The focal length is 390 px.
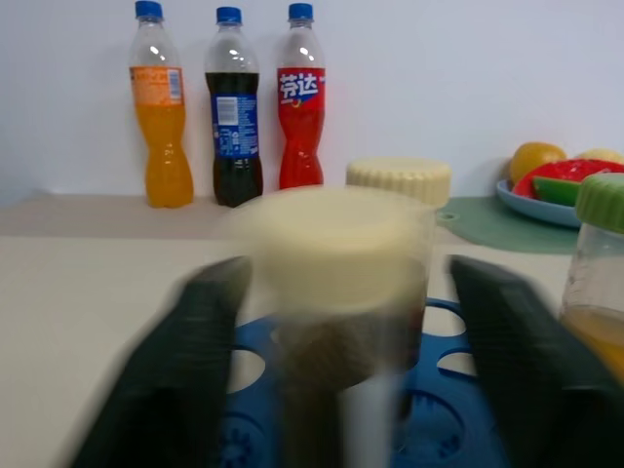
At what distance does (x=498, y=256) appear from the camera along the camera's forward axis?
1.199 feet

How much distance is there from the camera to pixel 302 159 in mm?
519

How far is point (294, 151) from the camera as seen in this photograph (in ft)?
1.692

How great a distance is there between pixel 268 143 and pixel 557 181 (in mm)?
360

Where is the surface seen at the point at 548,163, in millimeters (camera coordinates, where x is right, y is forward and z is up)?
(299, 488, 91)

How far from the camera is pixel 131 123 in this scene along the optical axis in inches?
21.28

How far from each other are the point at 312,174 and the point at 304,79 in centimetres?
12.1

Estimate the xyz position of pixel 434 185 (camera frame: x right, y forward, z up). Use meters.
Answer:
(0.036, 0.116, 0.015)

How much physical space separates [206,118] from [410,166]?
468 mm

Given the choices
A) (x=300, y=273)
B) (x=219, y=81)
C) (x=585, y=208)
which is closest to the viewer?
(x=300, y=273)

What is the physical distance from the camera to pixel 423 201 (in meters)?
0.115

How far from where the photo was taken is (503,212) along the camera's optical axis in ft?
1.665

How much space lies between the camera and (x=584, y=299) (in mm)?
119

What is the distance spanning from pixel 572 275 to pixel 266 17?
1.603ft

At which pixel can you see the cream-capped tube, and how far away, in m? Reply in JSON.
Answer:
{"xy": [342, 293], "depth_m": 0.076}

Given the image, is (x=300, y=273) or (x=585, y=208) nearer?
(x=300, y=273)

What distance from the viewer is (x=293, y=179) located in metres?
0.525

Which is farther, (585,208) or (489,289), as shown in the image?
(585,208)
